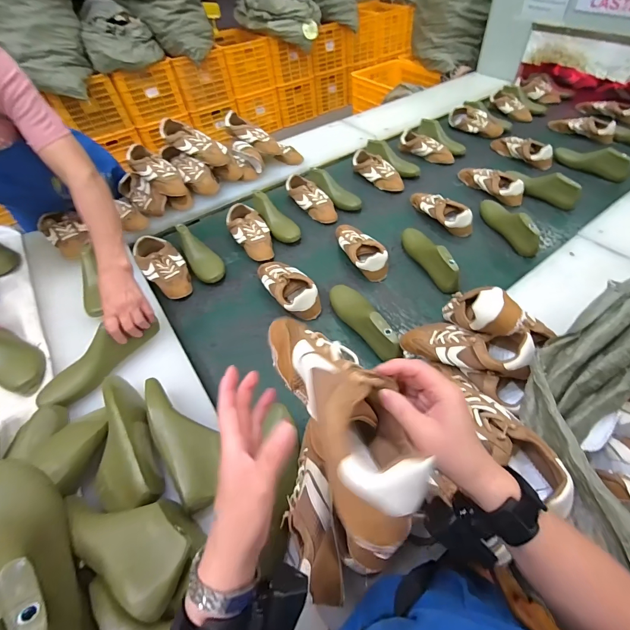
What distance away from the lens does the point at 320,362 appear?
30.7 cm

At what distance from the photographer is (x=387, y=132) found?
1338 mm

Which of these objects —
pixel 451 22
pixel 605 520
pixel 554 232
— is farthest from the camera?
pixel 451 22

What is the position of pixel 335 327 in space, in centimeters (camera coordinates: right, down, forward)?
(5.5, 2.7, 81.6)

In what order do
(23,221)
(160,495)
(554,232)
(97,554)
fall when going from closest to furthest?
(97,554)
(160,495)
(554,232)
(23,221)

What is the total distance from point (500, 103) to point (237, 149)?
125.6cm

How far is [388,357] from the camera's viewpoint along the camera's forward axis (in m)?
0.70

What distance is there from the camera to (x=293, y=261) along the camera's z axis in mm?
983

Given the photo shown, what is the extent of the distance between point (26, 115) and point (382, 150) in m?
1.01

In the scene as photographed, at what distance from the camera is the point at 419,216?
1.02m

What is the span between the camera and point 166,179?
106.5cm

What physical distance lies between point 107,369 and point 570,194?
133.5 cm

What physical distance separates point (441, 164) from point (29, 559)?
4.724 ft

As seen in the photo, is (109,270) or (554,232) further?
(554,232)

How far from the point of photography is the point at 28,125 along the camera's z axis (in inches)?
27.87

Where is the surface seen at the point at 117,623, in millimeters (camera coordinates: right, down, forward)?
(-226, 358, 442)

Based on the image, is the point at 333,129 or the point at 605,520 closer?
the point at 605,520

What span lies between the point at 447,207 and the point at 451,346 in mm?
553

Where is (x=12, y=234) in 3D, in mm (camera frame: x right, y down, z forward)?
(-930, -258, 1107)

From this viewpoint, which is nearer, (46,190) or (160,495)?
(160,495)

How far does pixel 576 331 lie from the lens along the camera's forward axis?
53.1 cm

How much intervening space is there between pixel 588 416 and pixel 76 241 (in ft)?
4.14

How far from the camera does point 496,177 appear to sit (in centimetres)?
103.0
